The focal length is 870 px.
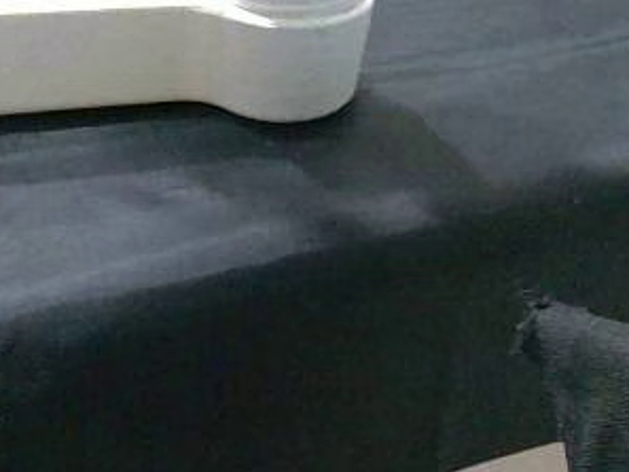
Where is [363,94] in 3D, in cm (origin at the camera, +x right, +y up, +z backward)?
(1.6, 4.8, -30.2)

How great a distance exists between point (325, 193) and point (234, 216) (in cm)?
2.8

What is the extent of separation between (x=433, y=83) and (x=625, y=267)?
9.1 centimetres

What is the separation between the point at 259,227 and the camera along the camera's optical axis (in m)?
0.23

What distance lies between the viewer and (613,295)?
0.898ft

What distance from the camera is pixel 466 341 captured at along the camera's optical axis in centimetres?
25.3

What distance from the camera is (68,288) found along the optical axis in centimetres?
21.5

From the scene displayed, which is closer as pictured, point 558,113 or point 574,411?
point 574,411

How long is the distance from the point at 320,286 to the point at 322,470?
5.9 centimetres

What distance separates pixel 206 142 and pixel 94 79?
0.147ft

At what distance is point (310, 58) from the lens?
0.889 feet

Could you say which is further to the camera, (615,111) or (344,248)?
(615,111)

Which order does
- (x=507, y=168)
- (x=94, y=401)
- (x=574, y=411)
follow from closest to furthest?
(x=574, y=411), (x=94, y=401), (x=507, y=168)

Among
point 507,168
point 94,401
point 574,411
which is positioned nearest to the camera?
point 574,411

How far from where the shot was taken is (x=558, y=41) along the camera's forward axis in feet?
1.16

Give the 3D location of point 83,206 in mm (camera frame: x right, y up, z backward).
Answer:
(-66, 8, -239)

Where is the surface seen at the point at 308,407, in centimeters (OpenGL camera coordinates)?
(-0.2, -4.8, -23.8)

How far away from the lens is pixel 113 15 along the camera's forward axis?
273 mm

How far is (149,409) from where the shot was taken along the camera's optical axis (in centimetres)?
21.6

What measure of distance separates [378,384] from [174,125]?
102mm

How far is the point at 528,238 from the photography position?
0.25 metres

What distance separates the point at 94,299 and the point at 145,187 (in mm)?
44
